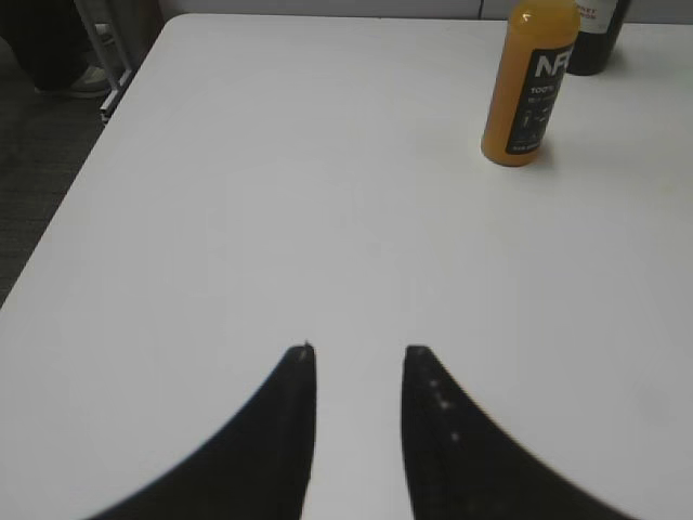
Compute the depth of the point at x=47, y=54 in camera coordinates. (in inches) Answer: Approximately 75.2 in
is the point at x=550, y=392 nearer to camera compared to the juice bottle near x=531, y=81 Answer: Yes
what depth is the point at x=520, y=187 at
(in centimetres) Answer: Approximately 48.4 cm
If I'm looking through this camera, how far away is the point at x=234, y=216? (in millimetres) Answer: Approximately 477 mm
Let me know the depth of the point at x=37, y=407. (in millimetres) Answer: Approximately 363 mm
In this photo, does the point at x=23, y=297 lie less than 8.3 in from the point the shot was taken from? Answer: No
